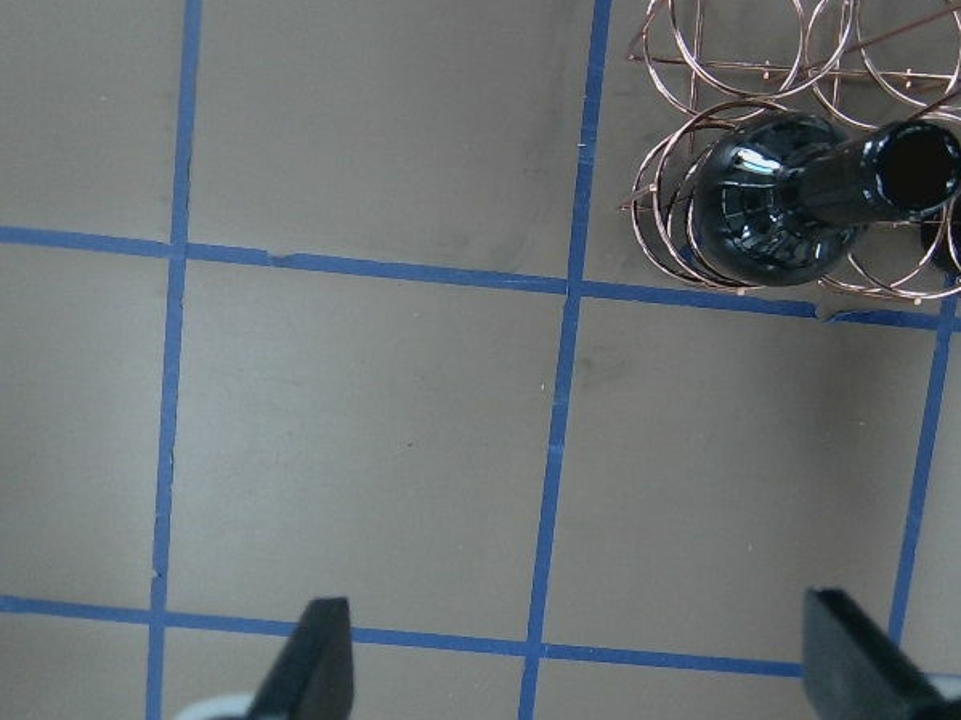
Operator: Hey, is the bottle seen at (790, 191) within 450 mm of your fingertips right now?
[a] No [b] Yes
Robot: b
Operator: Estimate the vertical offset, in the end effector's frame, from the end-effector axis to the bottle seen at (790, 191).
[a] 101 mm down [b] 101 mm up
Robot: b
